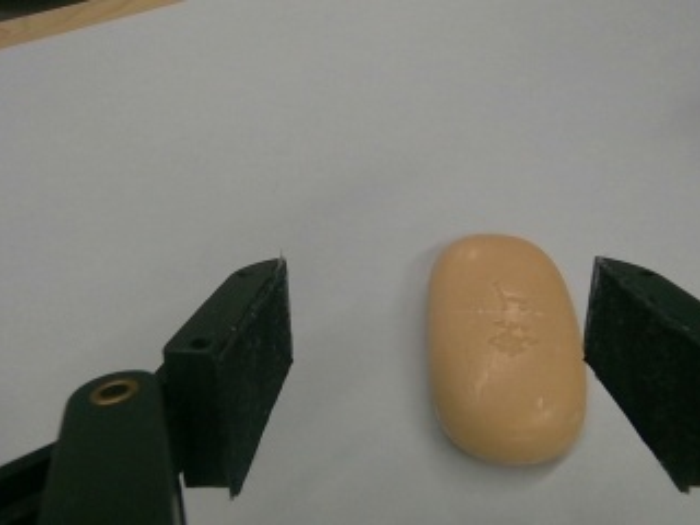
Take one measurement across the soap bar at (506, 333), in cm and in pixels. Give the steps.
Real size ≈ 8.8 cm
Endpoints: (506, 235), (506, 464)
Size in the image = 464 − 235 = 229 px
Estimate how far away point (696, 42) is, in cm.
32.8
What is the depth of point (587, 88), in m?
0.293
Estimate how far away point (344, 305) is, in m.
0.199
